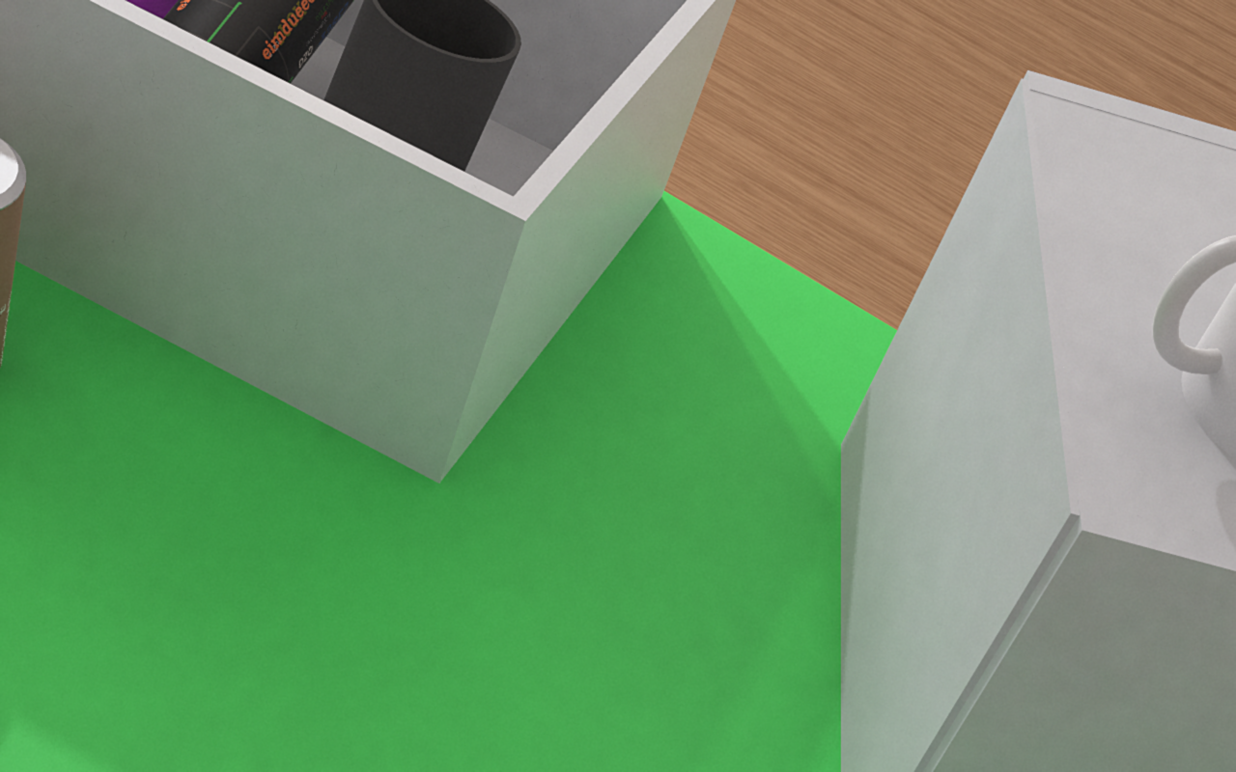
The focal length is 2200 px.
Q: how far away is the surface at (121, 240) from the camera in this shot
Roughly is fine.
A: 108 centimeters.
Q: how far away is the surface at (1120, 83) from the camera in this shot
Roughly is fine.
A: 324 centimeters.
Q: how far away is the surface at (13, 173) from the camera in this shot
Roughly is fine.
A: 97 centimeters.
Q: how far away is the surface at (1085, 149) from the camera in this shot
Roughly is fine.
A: 100 centimeters.
